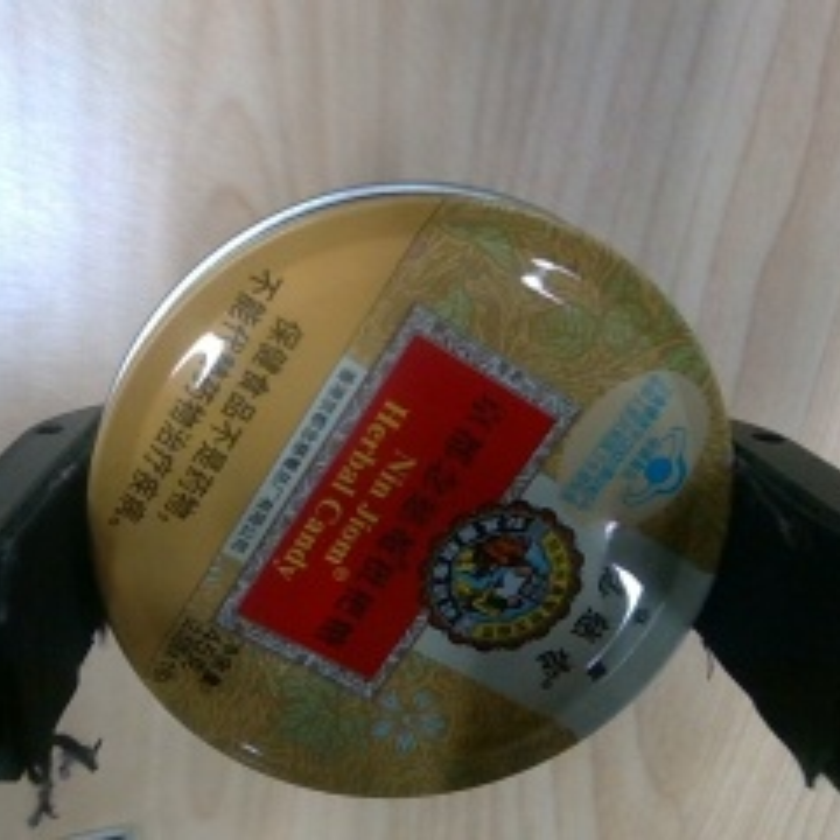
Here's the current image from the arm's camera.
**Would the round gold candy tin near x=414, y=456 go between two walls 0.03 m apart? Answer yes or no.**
No

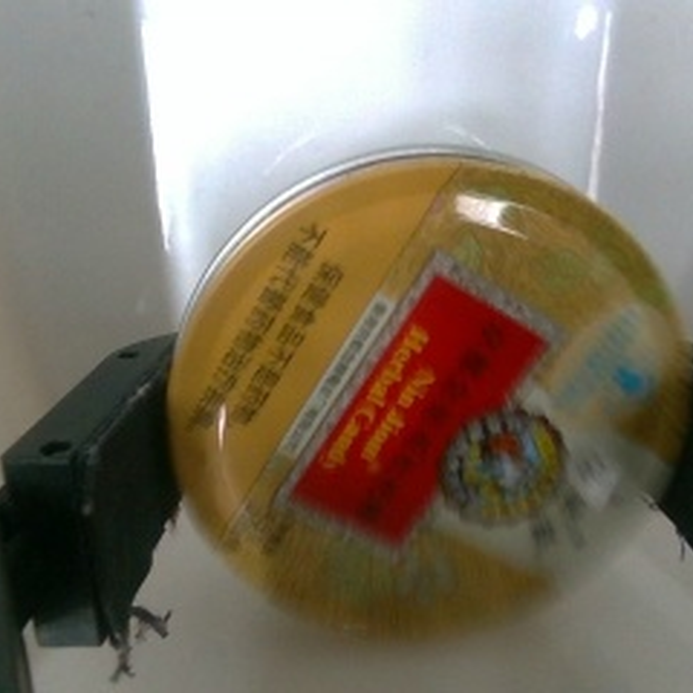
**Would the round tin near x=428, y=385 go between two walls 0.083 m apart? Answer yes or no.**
Yes

